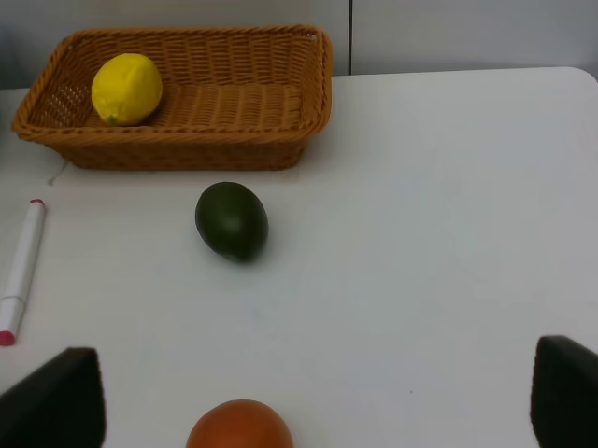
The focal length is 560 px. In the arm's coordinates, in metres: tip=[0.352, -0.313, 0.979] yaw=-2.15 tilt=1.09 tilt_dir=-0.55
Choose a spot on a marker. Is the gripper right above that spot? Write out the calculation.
Marker: pixel (21, 271)
Where the gripper would land: below the image
Error right in the image ≈ -0.260 m
Error up in the image ≈ 0.234 m
Image right, in the arm's axes = (cos(yaw), sin(yaw)) = (cos(-2.15), sin(-2.15)) = (-0.547, -0.837)
Image up, in the arm's axes = (-sin(yaw), cos(yaw)) = (0.837, -0.547)
Move = error right * image right + error up * image up = -0.260 * (-0.547, -0.837) + 0.234 * (0.837, -0.547) = (0.338, 0.090) m
Goal = tip + move = (0.352, -0.313) + (0.338, 0.090) = (0.690, -0.223) m
Distance to move = sqrt(0.338^2 + 0.090^2) = 0.350 m
Lined up (within 0.02 m)? 0.350 >= 0.02, so no
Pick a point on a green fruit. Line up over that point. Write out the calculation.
Green fruit: pixel (232, 219)
Where the gripper would land: below the image
Error right in the image ≈ -0.073 m
Error up in the image ≈ 0.246 m
Image right, in the arm's axes = (cos(yaw), sin(yaw)) = (cos(-2.15), sin(-2.15)) = (-0.547, -0.837)
Image up, in the arm's axes = (-sin(yaw), cos(yaw)) = (0.837, -0.547)
Move = error right * image right + error up * image up = -0.073 * (-0.547, -0.837) + 0.246 * (0.837, -0.547) = (0.246, -0.073) m
Goal = tip + move = (0.352, -0.313) + (0.246, -0.073) = (0.598, -0.386) m
Distance to move = sqrt(0.246^2 + (-0.073)^2) = 0.257 m
Lined up before the move (within 0.02 m)? 0.257 >= 0.02, so no
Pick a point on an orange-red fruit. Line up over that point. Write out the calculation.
Orange-red fruit: pixel (240, 428)
Where the gripper would land: below the image
Error right in the image ≈ -0.054 m
Error up in the image ≈ 0.070 m
Image right, in the arm's axes = (cos(yaw), sin(yaw)) = (cos(-2.15), sin(-2.15)) = (-0.547, -0.837)
Image up, in the arm's axes = (-sin(yaw), cos(yaw)) = (0.837, -0.547)
Move = error right * image right + error up * image up = -0.054 * (-0.547, -0.837) + 0.070 * (0.837, -0.547) = (0.088, 0.007) m
Goal = tip + move = (0.352, -0.313) + (0.088, 0.007) = (0.440, -0.306) m
Distance to move = sqrt(0.088^2 + 0.007^2) = 0.088 m
Lined up before the move (within 0.02 m)? 0.088 >= 0.02, so no
